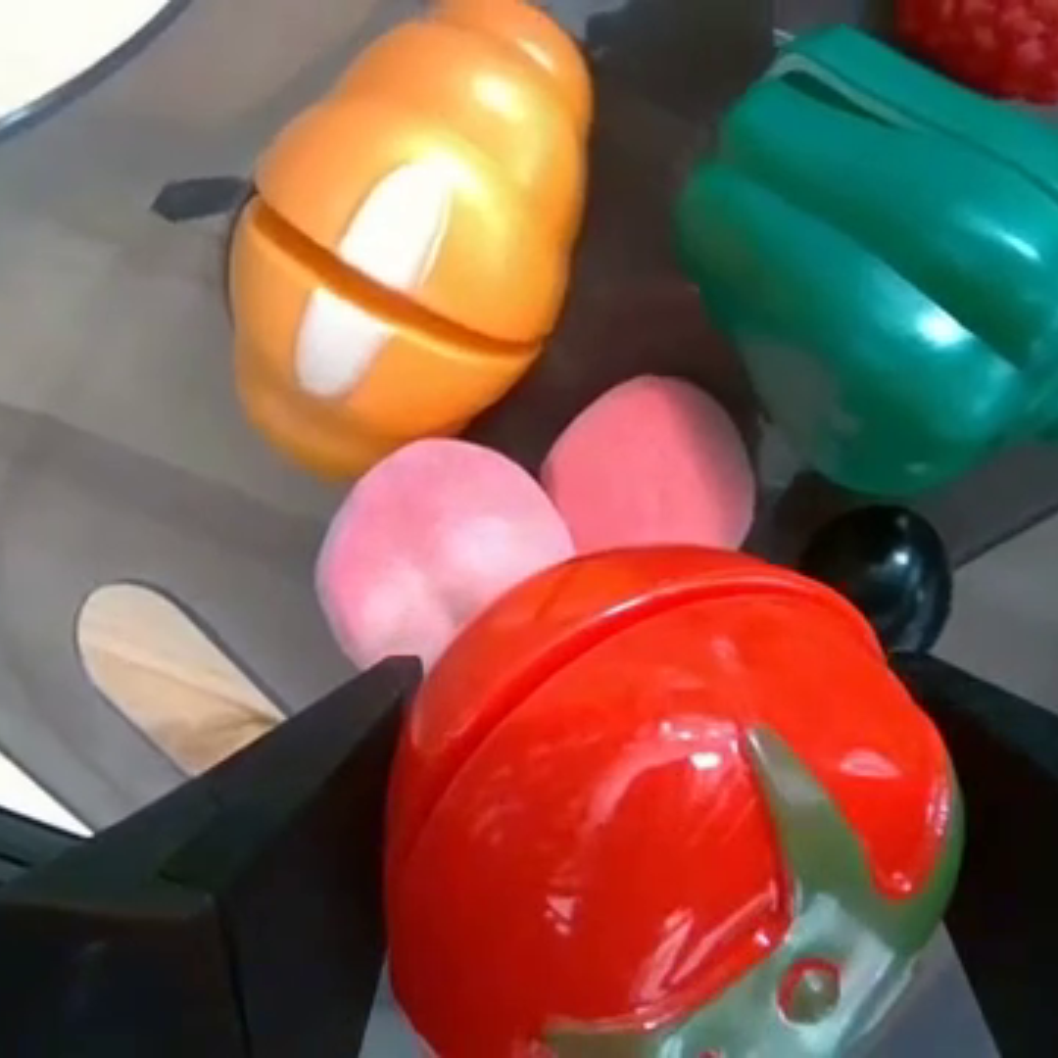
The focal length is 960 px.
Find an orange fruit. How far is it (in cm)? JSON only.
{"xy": [407, 233], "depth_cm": 11.4}
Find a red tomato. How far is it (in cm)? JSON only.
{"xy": [662, 780], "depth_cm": 7.4}
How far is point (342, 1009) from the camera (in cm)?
7.9
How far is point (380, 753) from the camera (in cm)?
8.6
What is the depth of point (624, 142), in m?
0.142
